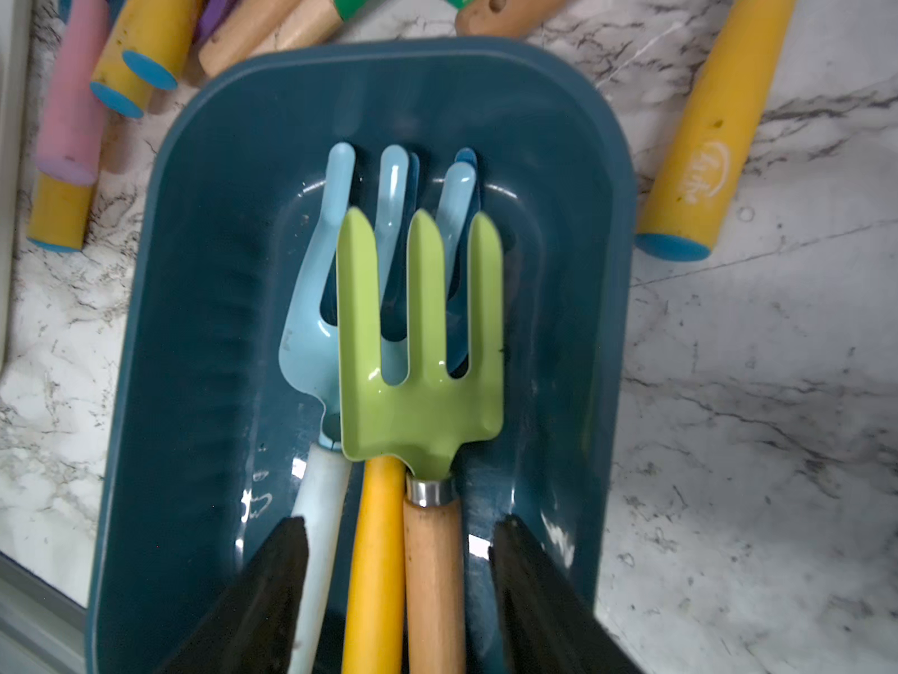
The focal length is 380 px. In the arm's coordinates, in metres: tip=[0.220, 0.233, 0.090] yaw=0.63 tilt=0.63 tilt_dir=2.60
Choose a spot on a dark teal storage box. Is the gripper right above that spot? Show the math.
Dark teal storage box: at (215, 427)
Spot straight below the gripper: (435, 486)
Gap right in the image ≈ -0.106 m
Gap up in the image ≈ 0.014 m
Image right, in the arm's axes = (cos(yaw), sin(yaw)) = (cos(0.63), sin(0.63)) = (0.808, 0.589)
Image up, in the arm's axes = (-sin(yaw), cos(yaw)) = (-0.589, 0.808)
Move = gap right * image right + gap up * image up = -0.106 * (0.808, 0.589) + 0.014 * (-0.589, 0.808) = (-0.094, -0.051) m
New position = tip + move = (0.220, 0.233) + (-0.094, -0.051) = (0.126, 0.182) m
Length of the move = sqrt((-0.094)^2 + (-0.051)^2) = 0.107 m
Lined up (within 0.02 m)? 0.107 >= 0.02, so no
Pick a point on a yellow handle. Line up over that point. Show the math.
Yellow handle: at (694, 186)
Spot straight below the gripper: (435, 486)
Gap right in the image ≈ 0.091 m
Gap up in the image ≈ 0.102 m
Image right, in the arm's axes = (cos(yaw), sin(yaw)) = (cos(0.63), sin(0.63)) = (0.808, 0.589)
Image up, in the arm's axes = (-sin(yaw), cos(yaw)) = (-0.589, 0.808)
Move = gap right * image right + gap up * image up = 0.091 * (0.808, 0.589) + 0.102 * (-0.589, 0.808) = (0.013, 0.136) m
New position = tip + move = (0.220, 0.233) + (0.013, 0.136) = (0.233, 0.369) m
Length of the move = sqrt(0.013^2 + 0.136^2) = 0.137 m
Lined up to begin with (within 0.02 m)? 0.137 >= 0.02, so no
